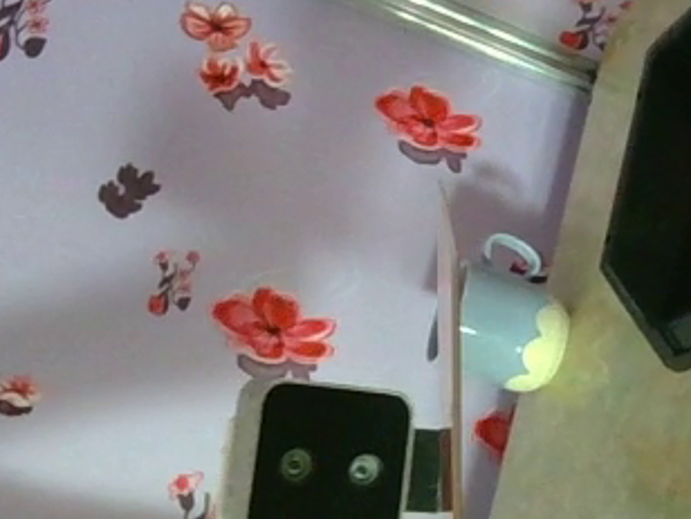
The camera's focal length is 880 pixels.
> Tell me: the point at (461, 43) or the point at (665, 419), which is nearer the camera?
the point at (665, 419)
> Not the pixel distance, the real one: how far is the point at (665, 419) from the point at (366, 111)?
52.7 cm
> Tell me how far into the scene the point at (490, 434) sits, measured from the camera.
84.9 cm
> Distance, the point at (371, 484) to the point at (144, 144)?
70.2 cm
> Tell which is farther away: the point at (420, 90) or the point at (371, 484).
the point at (420, 90)
